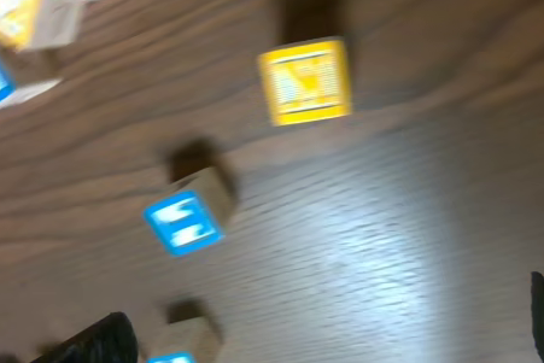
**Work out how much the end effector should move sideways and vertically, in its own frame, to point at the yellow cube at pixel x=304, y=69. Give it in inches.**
In gripper coordinates, pointing the fingers straight at the yellow cube at pixel x=304, y=69 calls for a shift of 0.3 in to the left and 2.0 in up.

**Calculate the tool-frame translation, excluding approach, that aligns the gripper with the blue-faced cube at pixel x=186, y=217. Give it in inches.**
To center the blue-faced cube at pixel x=186, y=217 on the tool axis, the gripper moves 2.6 in to the left and 0.8 in down.

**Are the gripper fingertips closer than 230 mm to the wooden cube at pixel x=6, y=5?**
Yep

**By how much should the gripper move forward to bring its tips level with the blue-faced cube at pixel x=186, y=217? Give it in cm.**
Looks like 9.7 cm.

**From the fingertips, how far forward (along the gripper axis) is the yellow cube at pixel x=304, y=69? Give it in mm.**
Still 90 mm.

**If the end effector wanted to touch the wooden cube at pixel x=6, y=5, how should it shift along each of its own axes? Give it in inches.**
The TCP reaches the wooden cube at pixel x=6, y=5 after a tool-frame translation of 5.1 in to the left, 2.9 in up and 4.0 in forward.

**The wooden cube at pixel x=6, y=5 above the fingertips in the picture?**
Yep.

